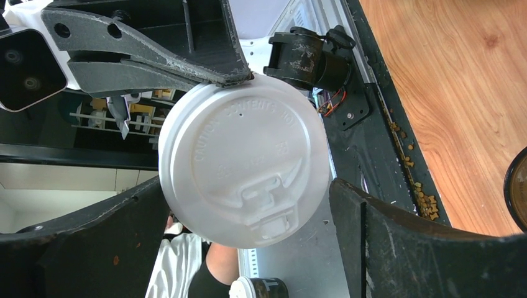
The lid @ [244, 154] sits 122 mm from the camera.
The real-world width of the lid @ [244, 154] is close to 81 mm.
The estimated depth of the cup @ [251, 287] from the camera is 536 mm.
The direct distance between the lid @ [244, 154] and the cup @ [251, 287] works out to 498 mm.
